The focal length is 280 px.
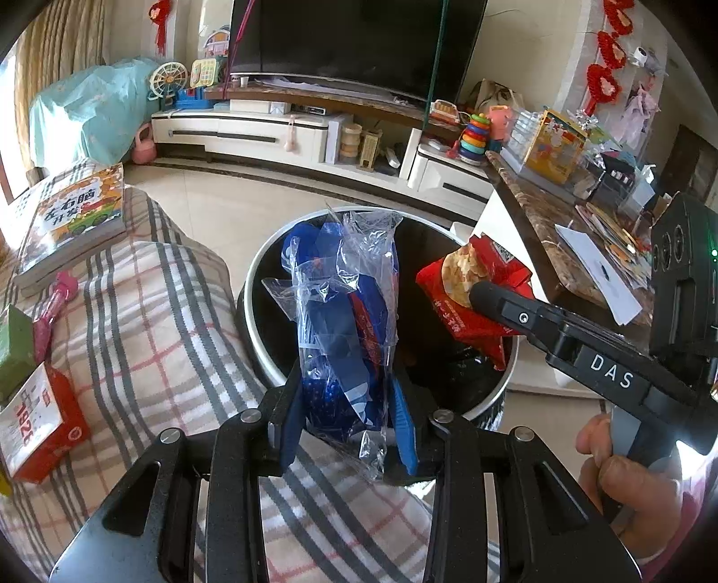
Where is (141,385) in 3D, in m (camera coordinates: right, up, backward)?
(-0.124, -0.055, -0.128)

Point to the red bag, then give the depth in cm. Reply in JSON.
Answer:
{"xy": [466, 287], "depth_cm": 15.0}

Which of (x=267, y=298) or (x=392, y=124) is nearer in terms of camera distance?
(x=267, y=298)

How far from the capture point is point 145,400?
0.12 metres

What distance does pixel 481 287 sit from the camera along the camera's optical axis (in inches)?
5.47

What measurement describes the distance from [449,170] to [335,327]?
1.18 m

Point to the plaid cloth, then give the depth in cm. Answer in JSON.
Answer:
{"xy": [157, 337], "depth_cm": 14.8}

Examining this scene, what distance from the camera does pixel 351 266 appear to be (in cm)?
10.6

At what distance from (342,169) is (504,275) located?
3.882 feet

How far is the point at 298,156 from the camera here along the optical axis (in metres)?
1.17

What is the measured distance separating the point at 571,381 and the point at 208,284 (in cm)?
92.8

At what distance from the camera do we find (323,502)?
0.11 metres

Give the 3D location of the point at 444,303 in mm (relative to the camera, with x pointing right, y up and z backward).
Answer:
(60, -5, -161)

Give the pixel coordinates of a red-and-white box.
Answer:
(35,422)

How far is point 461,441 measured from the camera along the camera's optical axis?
0.06 metres

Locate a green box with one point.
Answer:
(14, 345)

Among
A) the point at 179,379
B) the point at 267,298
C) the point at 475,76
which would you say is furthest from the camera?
the point at 475,76

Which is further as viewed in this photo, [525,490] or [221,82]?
[221,82]

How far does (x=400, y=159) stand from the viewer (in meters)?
1.22

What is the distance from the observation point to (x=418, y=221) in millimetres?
246

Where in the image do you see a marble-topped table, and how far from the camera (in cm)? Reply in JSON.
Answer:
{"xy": [538, 215], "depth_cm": 48.7}

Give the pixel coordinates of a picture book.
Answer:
[76, 220]

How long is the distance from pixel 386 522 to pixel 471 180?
1.23m
